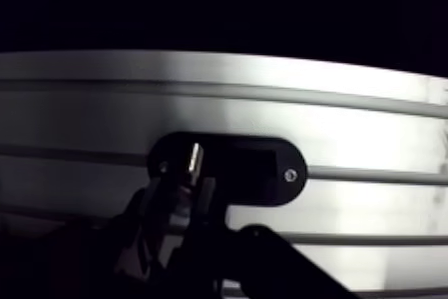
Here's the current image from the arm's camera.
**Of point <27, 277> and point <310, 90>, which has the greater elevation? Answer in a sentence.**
The one that's higher is point <27, 277>.

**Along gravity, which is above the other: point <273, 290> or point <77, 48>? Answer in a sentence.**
The one that's higher is point <273, 290>.

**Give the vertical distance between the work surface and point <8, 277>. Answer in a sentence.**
Point <8, 277> is 6.2 in above the work surface.

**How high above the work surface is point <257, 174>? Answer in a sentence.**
Point <257, 174> is 0.7 in above the work surface.

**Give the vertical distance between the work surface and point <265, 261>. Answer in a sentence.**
Relative to the work surface, the height of point <265, 261> is 5.5 in.

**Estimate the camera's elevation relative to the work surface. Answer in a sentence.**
The camera is 9.6 in above the work surface.

